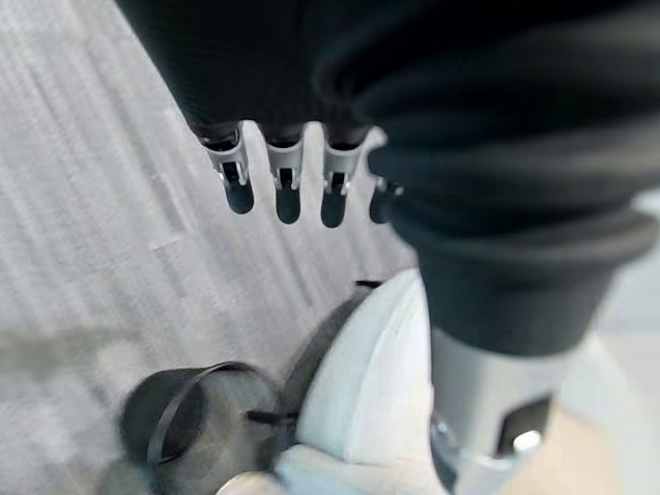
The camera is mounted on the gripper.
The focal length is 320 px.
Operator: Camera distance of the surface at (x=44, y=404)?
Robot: I'd say 48.3cm.
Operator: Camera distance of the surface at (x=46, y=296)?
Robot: I'd say 51.4cm.
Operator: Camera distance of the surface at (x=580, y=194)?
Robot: I'd say 4.9cm.
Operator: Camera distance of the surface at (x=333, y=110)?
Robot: I'd say 8.4cm.
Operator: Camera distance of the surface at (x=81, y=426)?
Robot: I'd say 50.5cm.
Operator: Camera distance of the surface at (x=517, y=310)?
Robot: I'd say 5.7cm.
